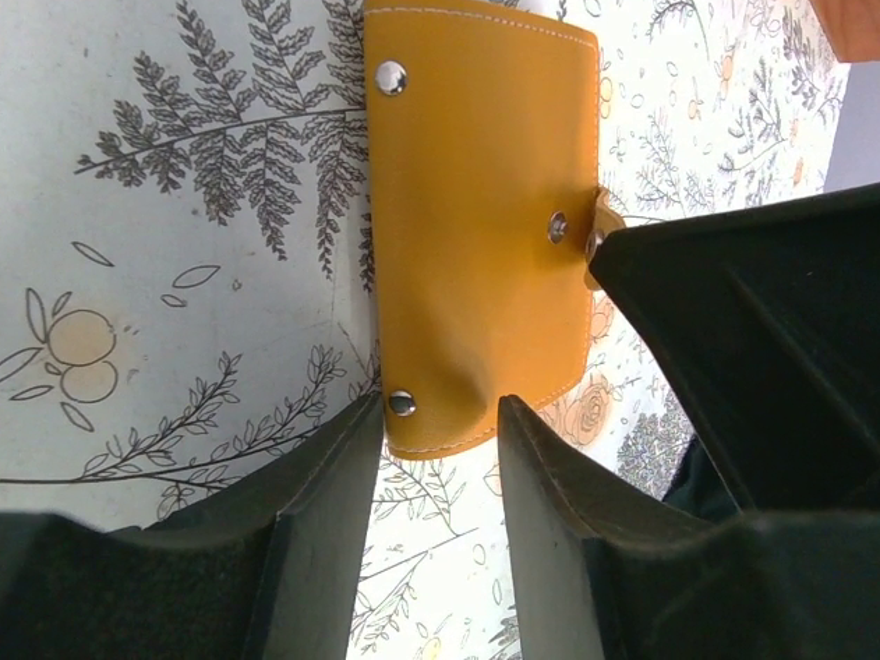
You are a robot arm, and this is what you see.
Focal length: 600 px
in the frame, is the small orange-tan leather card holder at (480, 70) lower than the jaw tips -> no
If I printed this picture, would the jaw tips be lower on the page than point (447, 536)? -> no
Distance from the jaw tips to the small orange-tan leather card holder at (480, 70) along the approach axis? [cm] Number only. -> 4.5
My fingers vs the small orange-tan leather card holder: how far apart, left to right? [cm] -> 1.0 right
